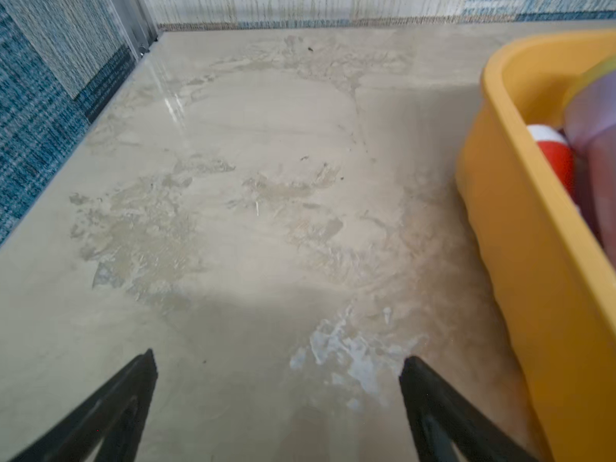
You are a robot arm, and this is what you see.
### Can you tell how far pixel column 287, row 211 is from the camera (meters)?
0.184 m

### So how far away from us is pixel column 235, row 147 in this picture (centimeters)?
21.8 cm

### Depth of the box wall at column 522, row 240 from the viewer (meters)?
0.113 m

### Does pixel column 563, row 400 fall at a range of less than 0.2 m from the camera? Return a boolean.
True

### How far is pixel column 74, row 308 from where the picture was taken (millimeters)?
147 mm

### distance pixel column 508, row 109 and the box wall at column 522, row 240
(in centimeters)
5.4 cm

